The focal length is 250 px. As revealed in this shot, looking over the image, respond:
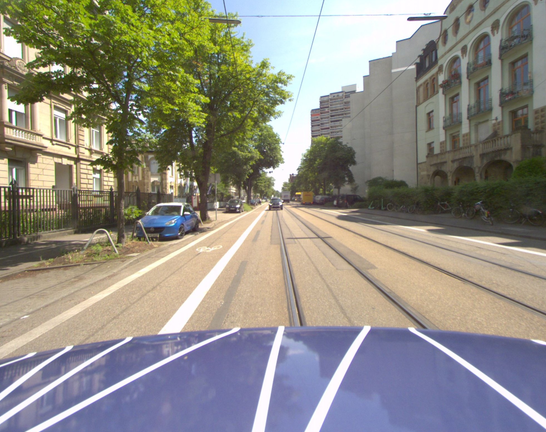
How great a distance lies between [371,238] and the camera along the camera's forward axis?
9740 mm

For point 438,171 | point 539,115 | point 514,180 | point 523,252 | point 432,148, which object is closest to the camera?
point 523,252

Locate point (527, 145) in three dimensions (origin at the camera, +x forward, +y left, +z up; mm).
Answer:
(14807, -15764, 4307)

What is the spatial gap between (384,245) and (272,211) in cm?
2312

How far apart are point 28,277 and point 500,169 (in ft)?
85.1

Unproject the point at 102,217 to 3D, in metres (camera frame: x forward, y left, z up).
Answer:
(13.29, 8.66, -0.03)

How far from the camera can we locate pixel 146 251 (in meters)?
8.33

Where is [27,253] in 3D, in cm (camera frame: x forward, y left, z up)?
(834, 768, -114)

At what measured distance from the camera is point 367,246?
327 inches

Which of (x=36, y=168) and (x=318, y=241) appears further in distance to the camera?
(x=36, y=168)

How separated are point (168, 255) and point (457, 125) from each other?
26.4 m

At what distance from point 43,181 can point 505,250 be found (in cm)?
2342

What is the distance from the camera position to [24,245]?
9.15 meters

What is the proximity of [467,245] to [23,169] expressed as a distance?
889 inches

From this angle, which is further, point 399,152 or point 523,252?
point 399,152

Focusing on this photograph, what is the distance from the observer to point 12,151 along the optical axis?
14545mm

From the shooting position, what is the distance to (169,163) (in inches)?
605

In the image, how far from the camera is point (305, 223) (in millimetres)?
15537

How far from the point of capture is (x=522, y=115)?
644 inches

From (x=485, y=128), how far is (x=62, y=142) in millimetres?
31831

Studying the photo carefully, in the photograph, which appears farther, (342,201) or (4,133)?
(342,201)

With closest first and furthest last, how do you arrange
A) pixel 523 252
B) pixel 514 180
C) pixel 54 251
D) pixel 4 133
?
pixel 523 252, pixel 54 251, pixel 514 180, pixel 4 133

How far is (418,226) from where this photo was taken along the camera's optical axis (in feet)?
43.0
